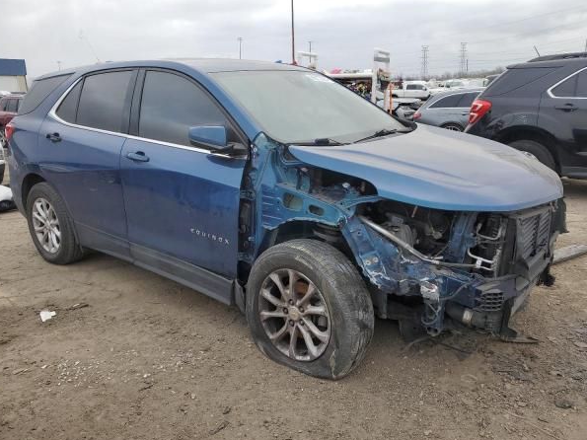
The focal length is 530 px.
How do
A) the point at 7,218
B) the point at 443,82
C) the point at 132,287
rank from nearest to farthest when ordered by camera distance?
the point at 132,287 < the point at 7,218 < the point at 443,82

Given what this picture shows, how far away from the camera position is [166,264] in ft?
12.1

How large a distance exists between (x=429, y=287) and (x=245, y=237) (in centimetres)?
117

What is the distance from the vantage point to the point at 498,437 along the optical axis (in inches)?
99.0

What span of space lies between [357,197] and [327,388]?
105cm

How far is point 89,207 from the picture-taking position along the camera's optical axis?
421 cm

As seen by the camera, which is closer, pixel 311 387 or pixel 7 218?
pixel 311 387

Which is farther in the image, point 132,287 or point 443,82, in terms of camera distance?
point 443,82

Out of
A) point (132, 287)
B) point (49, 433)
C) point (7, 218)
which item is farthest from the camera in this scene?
point (7, 218)

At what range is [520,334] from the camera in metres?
3.45

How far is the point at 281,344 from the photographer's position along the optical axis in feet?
10.3

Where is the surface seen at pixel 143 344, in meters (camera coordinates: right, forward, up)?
(-0.98, 3.41, -0.81)

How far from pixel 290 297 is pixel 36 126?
308cm

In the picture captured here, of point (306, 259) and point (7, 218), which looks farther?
point (7, 218)

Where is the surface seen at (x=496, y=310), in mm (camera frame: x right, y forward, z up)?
(1010, 2627, -449)

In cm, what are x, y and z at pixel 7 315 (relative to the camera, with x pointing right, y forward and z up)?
(-213, 389, -71)

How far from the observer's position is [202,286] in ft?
11.4

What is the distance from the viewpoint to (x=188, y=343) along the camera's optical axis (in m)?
3.42

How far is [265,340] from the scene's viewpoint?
316 centimetres

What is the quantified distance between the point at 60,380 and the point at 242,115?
1.88 meters

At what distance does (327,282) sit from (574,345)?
175 cm

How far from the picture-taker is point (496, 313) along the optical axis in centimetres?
265

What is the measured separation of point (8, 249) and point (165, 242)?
2.81 meters
